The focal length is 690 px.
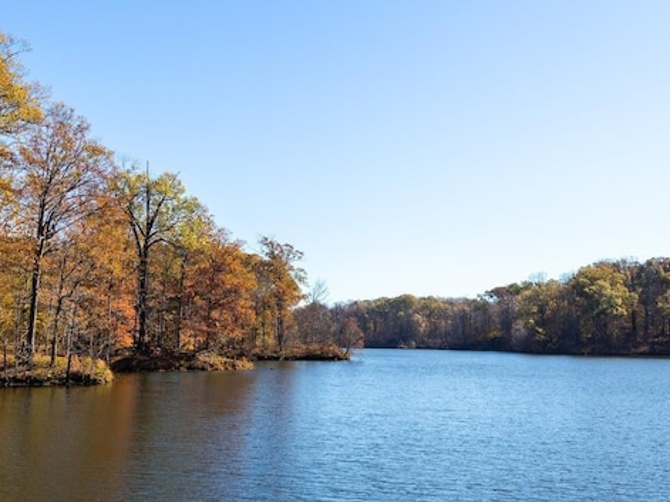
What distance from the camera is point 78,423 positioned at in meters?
22.1

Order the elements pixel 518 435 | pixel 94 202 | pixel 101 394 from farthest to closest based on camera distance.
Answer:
pixel 94 202, pixel 101 394, pixel 518 435

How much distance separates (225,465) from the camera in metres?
16.7

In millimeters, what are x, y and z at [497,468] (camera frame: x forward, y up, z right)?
(17462, -5493, 4090)

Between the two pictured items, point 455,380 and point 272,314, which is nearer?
point 455,380

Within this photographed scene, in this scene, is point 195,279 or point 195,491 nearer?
point 195,491

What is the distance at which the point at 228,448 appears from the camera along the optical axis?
18.8 m

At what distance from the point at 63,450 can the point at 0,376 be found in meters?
16.4

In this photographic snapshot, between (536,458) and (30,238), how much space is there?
27.3 meters

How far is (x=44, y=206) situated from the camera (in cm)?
3512

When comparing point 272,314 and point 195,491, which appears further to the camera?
point 272,314

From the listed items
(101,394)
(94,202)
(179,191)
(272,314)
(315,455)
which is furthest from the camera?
(272,314)

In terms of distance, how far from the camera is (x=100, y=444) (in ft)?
61.4

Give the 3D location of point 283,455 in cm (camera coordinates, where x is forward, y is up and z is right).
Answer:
(1823, -542, -136)

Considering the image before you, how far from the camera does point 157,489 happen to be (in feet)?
46.7

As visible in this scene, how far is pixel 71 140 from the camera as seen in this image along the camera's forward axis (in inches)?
1393

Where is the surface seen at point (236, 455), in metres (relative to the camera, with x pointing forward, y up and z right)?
(17.95, -5.34, -2.56)

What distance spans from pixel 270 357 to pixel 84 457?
55619 millimetres

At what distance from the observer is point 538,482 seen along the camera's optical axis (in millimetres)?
16021

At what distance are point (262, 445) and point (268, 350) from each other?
54.1 meters

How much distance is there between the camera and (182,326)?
56753 millimetres

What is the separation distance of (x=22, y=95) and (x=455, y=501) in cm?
2856

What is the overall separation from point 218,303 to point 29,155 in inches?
1052
